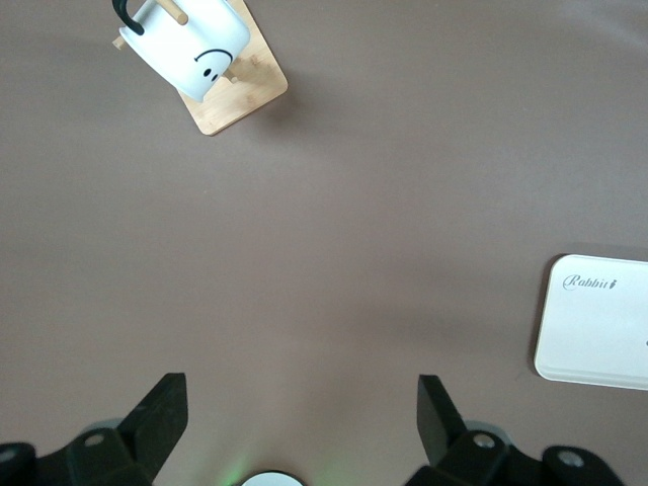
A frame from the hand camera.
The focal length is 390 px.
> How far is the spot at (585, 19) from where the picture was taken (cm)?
59.9cm
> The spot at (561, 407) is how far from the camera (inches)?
27.0in
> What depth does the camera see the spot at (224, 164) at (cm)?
64.6cm
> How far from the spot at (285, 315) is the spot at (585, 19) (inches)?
26.3in
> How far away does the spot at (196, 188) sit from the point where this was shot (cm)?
65.3cm
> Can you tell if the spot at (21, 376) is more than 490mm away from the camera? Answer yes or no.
yes
